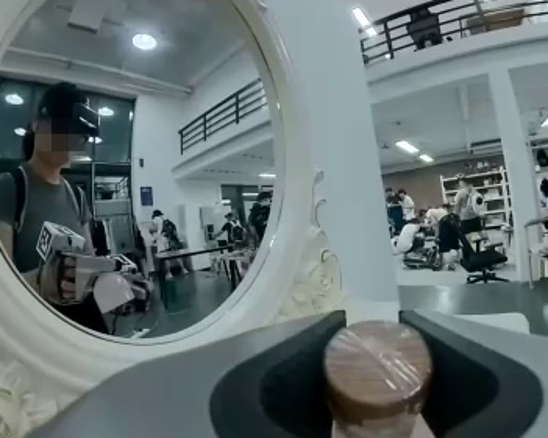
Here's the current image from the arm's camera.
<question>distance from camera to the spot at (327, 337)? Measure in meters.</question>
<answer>Depth: 0.089 m.</answer>
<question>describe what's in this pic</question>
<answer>A wrist or hand-held gripper camera view shows a round brown-topped object between dark jaws, with an ornate white-framed mirror reflecting a person in a headset and a busy workshop behind.</answer>
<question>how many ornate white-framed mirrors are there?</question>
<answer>There is one ornate white-framed mirror.</answer>
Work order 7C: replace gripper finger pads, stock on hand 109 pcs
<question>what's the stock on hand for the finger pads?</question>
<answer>109 pcs</answer>
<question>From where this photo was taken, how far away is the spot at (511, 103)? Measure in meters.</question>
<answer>The camera is 1.358 m from the spot at (511, 103).</answer>
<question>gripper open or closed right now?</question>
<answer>The jaws are partly open, with a round brown-topped object between them.</answer>
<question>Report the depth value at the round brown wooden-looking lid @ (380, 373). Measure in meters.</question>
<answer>I'd say 0.070 m.</answer>
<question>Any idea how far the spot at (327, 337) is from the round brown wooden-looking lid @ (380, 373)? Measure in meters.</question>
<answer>It comes to 0.025 m.</answer>
